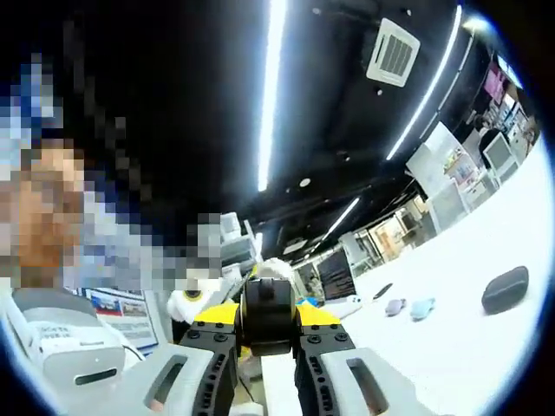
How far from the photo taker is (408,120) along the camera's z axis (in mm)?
2583

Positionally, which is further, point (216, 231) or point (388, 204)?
point (388, 204)

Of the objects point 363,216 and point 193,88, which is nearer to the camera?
point 193,88

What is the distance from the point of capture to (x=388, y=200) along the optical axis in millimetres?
5220

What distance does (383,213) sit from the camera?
5.18 meters

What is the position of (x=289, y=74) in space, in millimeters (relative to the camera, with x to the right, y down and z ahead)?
(207, -1572, 1512)

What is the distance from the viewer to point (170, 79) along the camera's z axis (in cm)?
118.2

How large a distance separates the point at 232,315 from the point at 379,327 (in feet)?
1.33

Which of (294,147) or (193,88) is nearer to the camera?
(193,88)

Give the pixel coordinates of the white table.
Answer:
(468, 347)

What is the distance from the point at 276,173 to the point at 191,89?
188.1 cm

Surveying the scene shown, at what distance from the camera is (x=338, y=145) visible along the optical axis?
2.80 meters

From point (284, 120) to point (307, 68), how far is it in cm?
77.0

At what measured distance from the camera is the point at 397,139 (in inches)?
120.95

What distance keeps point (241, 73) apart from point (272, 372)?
85.29 inches

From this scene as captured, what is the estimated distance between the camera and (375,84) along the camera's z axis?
174.8cm

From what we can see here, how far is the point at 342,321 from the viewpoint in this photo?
0.53 metres

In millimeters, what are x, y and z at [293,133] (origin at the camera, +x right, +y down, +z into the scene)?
(325, -1197, 2324)

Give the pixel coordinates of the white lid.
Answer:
(276, 269)
